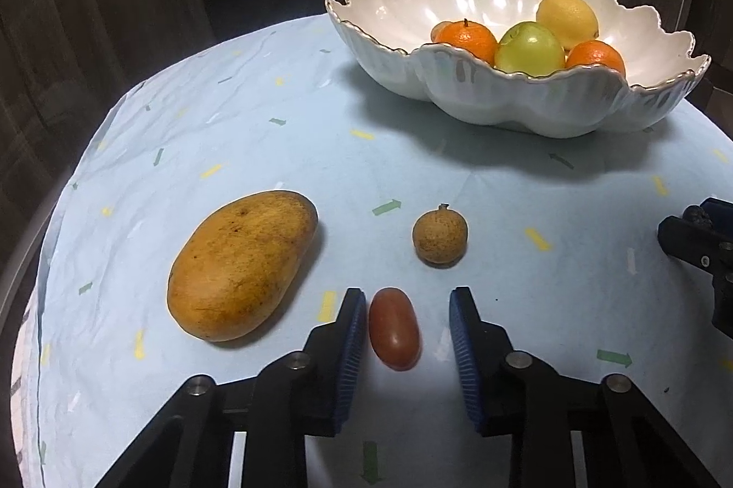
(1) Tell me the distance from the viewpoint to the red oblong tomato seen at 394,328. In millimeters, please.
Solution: about 109 mm
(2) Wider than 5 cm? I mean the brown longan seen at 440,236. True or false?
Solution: false
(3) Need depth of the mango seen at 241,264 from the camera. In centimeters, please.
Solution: about 10.8 cm
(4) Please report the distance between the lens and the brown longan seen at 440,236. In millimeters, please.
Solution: about 129 mm
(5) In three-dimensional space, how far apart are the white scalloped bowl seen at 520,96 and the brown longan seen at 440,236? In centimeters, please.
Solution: about 7.1 cm
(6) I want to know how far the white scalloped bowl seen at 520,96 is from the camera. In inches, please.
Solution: about 5.4 in
